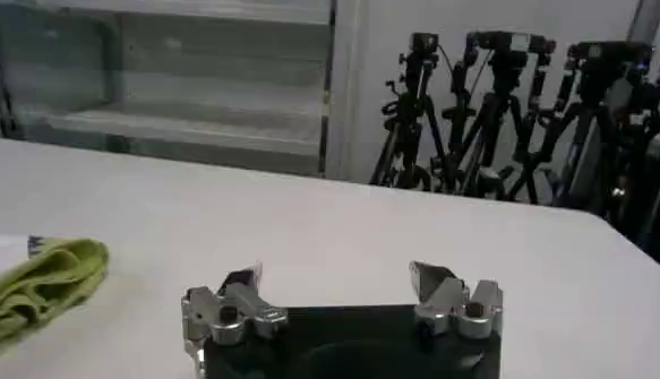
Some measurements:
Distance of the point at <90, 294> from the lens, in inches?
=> 13.0 inches
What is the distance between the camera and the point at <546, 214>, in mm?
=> 580 millimeters
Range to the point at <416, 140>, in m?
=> 1.080 meters
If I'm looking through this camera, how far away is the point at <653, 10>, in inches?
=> 53.7 inches
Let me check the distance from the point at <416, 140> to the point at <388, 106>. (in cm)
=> 31.0 centimeters
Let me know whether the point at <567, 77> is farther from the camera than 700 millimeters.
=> yes
